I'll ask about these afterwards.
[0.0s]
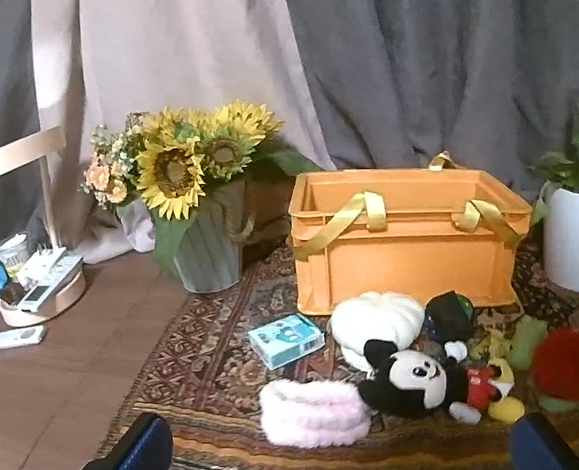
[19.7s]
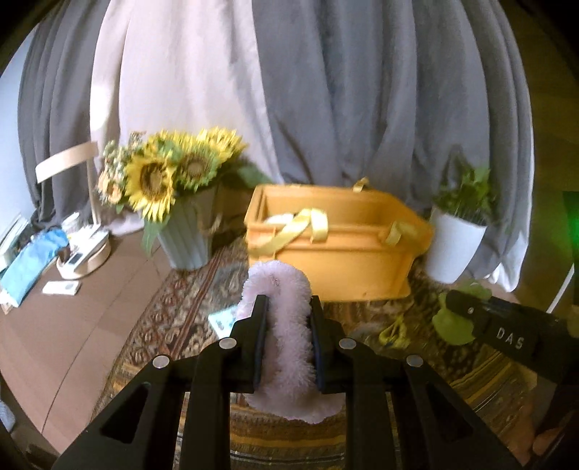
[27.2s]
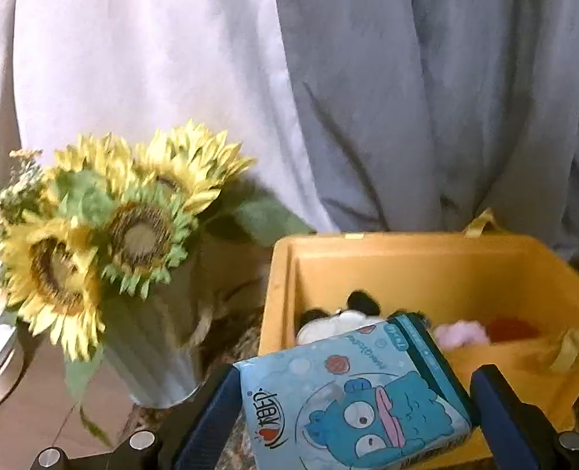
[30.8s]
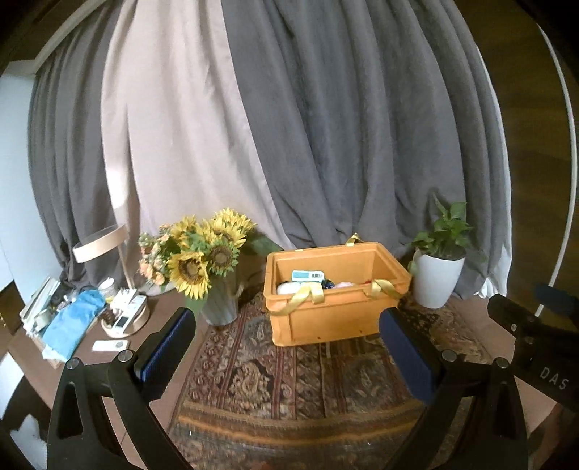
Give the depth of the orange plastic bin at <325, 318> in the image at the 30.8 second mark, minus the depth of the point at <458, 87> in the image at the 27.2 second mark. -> 0.110m
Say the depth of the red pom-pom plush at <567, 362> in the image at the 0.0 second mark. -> roughly 0.322m
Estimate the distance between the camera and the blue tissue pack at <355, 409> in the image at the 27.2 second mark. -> roughly 0.097m
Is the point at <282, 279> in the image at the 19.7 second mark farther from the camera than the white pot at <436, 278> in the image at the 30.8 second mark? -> nope
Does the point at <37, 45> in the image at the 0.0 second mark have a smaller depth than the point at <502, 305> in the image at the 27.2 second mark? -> nope
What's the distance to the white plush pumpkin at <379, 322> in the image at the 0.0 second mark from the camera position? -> roughly 0.401m
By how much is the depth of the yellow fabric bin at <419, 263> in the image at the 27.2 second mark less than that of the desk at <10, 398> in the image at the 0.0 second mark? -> 0.062m
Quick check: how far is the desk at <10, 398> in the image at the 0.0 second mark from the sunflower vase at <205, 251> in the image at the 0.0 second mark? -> roughly 0.348m
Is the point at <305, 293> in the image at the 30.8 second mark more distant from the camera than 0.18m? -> yep
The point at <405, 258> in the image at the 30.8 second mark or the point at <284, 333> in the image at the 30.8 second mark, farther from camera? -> the point at <405, 258> in the image at the 30.8 second mark
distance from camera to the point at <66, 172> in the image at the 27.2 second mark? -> roughly 0.218m
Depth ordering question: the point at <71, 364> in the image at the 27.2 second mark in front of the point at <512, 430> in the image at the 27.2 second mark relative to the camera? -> nope
